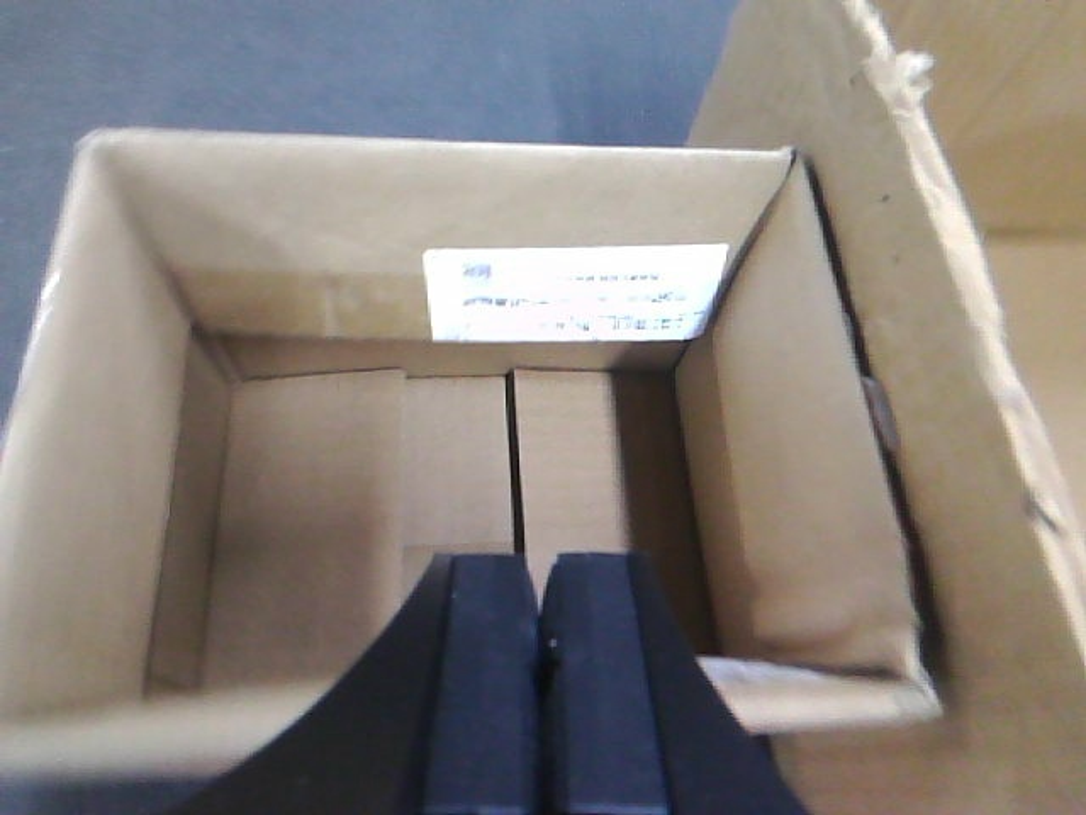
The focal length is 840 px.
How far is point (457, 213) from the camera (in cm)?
25.0
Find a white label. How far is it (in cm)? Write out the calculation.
Pixel: (576, 294)
Edge pixels: (428, 297), (719, 292)
Size in pixels = √((719 - 428)² + (297 - 292)²) = 291 px
Actual size ≈ 10.2 cm
Distance from the camera = focal length × actual size / size in pixels = 840 × 10.2 / 291 = 29.4 cm
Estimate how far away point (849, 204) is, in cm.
23.5
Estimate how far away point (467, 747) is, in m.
0.071
